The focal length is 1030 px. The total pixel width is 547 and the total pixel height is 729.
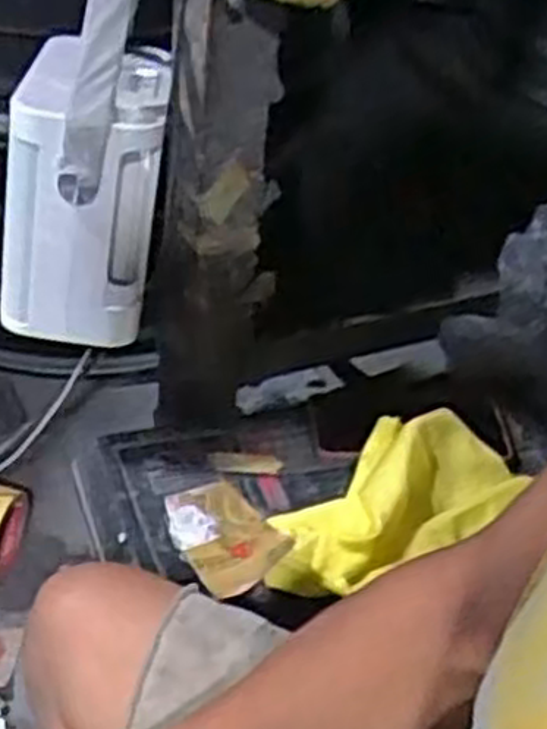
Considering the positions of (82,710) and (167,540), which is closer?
(82,710)

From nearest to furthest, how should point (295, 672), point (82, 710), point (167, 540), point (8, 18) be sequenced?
point (295, 672)
point (82, 710)
point (167, 540)
point (8, 18)

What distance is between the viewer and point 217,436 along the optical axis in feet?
2.754

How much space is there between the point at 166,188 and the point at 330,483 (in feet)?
0.851

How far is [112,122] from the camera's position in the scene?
0.637 meters

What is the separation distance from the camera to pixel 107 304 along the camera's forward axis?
27.56 inches

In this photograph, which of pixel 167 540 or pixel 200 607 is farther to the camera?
pixel 167 540

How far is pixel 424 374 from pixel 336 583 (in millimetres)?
350

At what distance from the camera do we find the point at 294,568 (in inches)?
28.26

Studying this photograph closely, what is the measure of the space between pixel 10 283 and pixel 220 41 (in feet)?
0.677

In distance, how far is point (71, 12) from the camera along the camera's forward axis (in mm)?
880

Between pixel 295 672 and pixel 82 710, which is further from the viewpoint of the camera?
pixel 82 710

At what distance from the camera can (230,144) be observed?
2.333 ft

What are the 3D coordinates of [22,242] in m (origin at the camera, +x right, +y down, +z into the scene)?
(-0.167, -0.080, 0.678)

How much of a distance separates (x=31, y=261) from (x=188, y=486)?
213mm

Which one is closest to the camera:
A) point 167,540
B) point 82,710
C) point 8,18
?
point 82,710

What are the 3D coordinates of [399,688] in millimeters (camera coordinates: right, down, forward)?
(57, 146, 458)

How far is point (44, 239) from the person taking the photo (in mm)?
675

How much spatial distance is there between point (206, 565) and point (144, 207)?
252 mm

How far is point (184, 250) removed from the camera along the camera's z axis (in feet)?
2.470

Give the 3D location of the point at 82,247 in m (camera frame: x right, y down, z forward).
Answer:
(-0.126, -0.077, 0.679)

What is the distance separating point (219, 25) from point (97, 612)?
367mm

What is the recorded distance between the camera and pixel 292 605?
0.734m
